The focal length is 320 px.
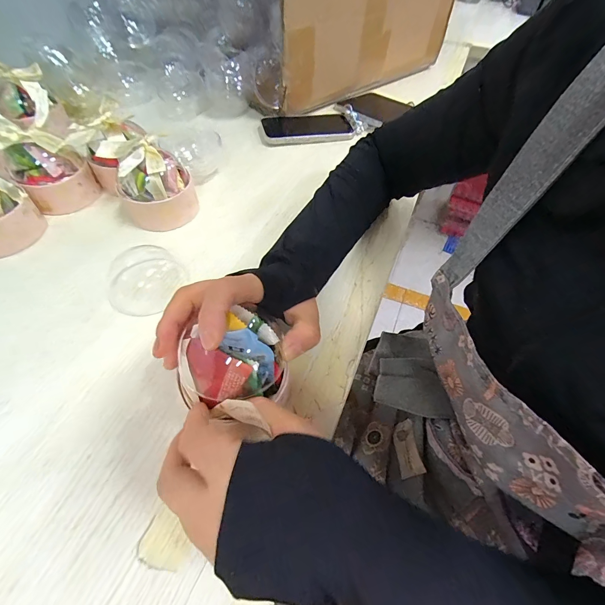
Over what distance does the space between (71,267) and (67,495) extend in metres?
0.226

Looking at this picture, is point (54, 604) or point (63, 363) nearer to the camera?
point (54, 604)

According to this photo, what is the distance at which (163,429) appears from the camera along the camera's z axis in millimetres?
252

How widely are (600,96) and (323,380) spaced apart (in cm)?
25.3

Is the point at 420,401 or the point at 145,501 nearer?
the point at 145,501

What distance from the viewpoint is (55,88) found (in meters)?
0.517

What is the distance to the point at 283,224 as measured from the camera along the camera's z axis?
0.400 meters

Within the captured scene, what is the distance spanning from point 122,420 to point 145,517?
0.245ft

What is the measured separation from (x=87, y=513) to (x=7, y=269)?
27.7 cm

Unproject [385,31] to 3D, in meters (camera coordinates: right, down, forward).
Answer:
(0.149, -0.486, 0.570)

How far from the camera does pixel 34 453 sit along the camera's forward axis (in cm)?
24.0

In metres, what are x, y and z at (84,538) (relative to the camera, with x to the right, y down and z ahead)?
(-0.145, 0.157, 0.212)

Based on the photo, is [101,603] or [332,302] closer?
[101,603]

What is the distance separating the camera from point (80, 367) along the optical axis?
0.912ft

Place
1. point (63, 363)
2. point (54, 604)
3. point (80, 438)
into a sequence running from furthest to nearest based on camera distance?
point (63, 363), point (80, 438), point (54, 604)

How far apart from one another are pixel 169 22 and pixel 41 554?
2.636ft

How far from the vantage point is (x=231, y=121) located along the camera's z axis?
1.803 ft

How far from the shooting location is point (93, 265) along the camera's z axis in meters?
0.346

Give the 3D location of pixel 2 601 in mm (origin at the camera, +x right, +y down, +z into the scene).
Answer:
(-180, 180, 191)

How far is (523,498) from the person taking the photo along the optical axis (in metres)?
0.232

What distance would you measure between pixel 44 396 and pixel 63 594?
0.139 m

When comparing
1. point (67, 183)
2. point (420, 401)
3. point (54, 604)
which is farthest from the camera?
point (67, 183)

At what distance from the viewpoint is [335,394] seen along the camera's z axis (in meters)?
0.274
